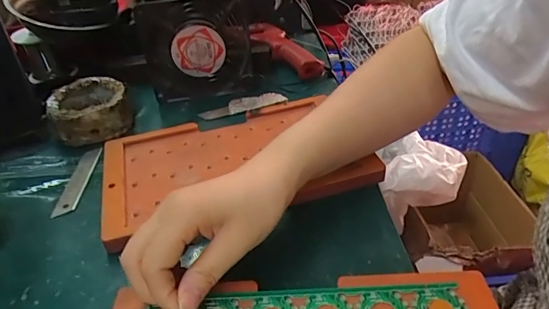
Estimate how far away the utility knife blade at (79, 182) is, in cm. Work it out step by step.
Edges: (94, 149), (61, 215)
Actual span ≈ 7.1 cm
Span in the image = √((94 - 61)² + (215 - 149)²) = 74 px
Focal length ≈ 420 px
Depth = focal length × actual span / span in the image = 420 × 7.1 / 74 = 40.3 cm
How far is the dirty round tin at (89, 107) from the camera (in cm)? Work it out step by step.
Edges: (45, 113), (133, 113)
Actual span ≈ 9.9 cm
Span in the image = 133 - 45 = 88 px
Depth = focal length × actual span / span in the image = 420 × 9.9 / 88 = 47.2 cm
